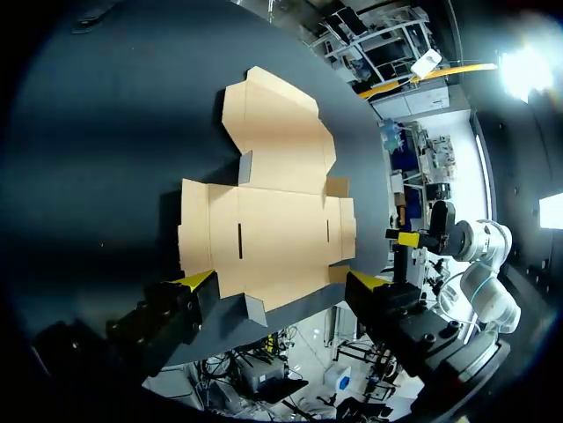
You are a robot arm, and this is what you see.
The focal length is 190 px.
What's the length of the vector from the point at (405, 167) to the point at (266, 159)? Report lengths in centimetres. My estimate is 456 centimetres.
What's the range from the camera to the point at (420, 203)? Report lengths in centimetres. Estimated at 341 centimetres.
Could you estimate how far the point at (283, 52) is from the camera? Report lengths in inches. I'd estimate 13 inches.
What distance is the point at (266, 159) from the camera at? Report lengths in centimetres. Estimated at 26 centimetres.
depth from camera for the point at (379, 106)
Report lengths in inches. The point at (379, 106) sits about 125 inches away.
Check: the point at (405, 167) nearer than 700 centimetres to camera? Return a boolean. true
